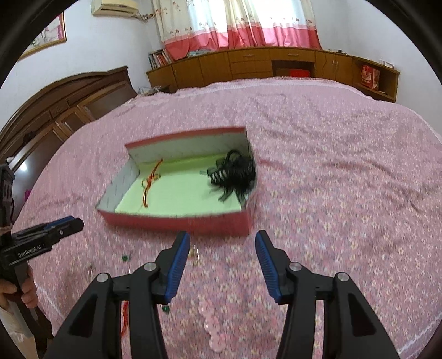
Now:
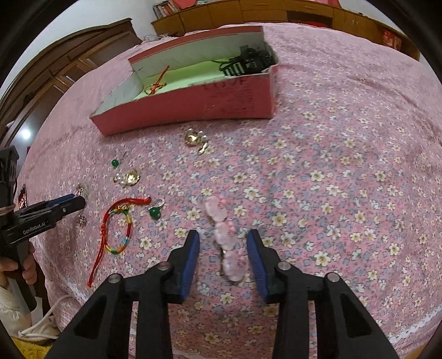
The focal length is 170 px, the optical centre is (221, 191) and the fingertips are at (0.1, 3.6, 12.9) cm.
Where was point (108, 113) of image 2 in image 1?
[114, 214]
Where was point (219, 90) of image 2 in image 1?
[207, 220]
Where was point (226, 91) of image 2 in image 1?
[212, 222]
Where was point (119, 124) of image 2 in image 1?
[123, 222]
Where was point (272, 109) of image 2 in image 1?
[249, 230]
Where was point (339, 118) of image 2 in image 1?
[305, 230]
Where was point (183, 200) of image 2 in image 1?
[185, 301]
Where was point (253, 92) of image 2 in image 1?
[233, 221]
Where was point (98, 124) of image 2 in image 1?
[102, 214]
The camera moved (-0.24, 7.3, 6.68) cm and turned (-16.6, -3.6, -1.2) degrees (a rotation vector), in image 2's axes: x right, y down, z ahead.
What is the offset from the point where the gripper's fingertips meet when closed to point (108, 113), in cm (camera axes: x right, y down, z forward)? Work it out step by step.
Same point in image 1: (114, 214)
Lens distortion: too large to triangulate
Depth: about 18.1 cm
Right of the camera: about -16.0 cm
Down from the camera: about -11.0 cm
From the fingertips = (right, down, depth) - fingertips = (-16.0, -11.0, 18.1) - (0.1, 3.6, 12.9) = (-16.1, -14.6, 5.2) cm
If I closed now, would that point be between the fingertips? no
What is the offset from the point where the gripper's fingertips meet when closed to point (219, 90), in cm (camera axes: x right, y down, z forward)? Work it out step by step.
Same point in image 1: (207, 220)
Lens distortion: too large to triangulate
Depth: about 14.2 cm
Right of the camera: about -0.2 cm
Down from the camera: about -9.7 cm
From the fingertips = (right, down, depth) - fingertips = (-0.2, -9.7, 14.2) - (0.1, 3.6, 12.9) = (-0.3, -13.3, 1.3) cm
If I closed now, would that point be between the fingertips? no
